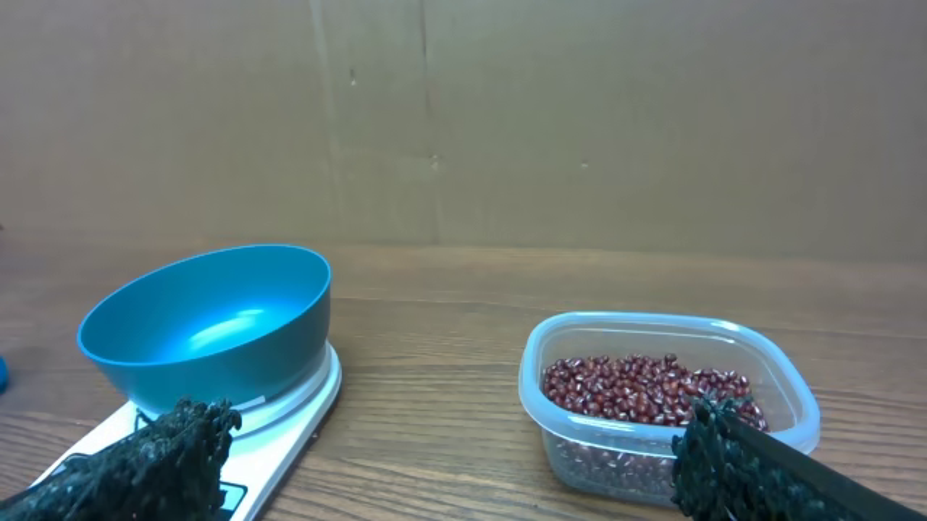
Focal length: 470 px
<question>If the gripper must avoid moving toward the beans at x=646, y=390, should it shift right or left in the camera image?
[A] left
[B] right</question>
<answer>A</answer>
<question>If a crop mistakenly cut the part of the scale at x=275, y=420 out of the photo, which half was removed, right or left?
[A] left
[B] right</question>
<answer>A</answer>
